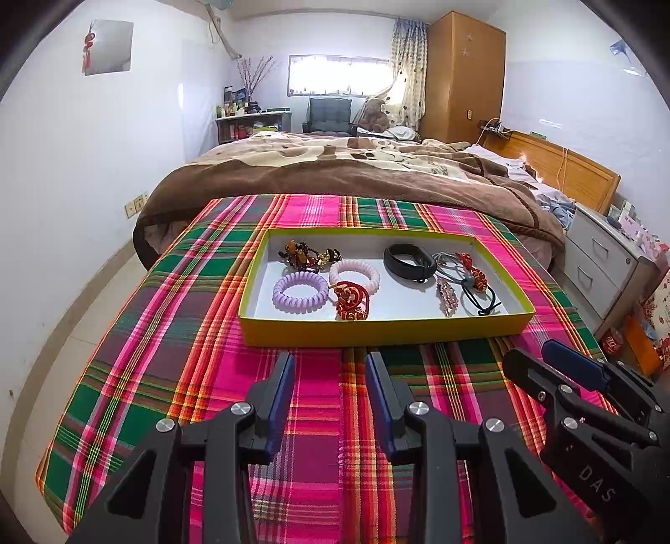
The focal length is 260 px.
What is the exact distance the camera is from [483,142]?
5.852 feet

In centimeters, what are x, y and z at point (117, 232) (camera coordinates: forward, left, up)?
(110.4, 128.2, 35.7)

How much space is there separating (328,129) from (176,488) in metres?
2.874

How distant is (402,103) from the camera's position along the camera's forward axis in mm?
2214

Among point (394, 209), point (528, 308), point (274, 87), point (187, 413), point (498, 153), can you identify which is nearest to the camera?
point (187, 413)

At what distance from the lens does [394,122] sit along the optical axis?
237.4cm

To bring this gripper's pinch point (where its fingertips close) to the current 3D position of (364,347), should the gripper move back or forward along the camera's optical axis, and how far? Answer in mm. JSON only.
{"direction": "forward", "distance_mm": 80}

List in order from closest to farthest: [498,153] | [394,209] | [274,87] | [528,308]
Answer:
[528,308], [394,209], [498,153], [274,87]

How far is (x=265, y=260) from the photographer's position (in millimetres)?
284

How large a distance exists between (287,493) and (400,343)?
0.146 m

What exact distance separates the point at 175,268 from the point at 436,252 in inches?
13.30

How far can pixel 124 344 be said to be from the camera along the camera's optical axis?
0.603 feet

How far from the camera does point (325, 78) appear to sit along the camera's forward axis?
7.146 ft

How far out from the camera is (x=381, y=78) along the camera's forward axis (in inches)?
82.55

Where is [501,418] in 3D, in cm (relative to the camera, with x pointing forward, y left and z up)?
(15.4, -13.5, -10.0)

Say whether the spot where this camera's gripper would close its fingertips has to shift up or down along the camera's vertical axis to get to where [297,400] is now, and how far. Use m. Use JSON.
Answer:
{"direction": "down", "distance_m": 0.042}

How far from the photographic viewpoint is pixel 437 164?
1093mm

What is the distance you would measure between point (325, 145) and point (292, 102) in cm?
183.7

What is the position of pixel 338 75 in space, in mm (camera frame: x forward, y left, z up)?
(2153, -73, 2474)

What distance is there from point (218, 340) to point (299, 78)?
3.165m

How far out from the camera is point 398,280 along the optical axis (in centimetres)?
27.7

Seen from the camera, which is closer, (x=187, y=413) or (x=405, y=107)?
(x=187, y=413)

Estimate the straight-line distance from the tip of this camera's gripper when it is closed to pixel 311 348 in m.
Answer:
0.078

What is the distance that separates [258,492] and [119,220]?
1.675 metres

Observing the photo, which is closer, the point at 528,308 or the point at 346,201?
the point at 528,308

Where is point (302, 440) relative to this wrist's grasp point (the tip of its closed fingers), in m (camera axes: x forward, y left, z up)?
(0.017, 0.019, -0.062)

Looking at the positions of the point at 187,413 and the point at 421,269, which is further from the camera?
the point at 421,269
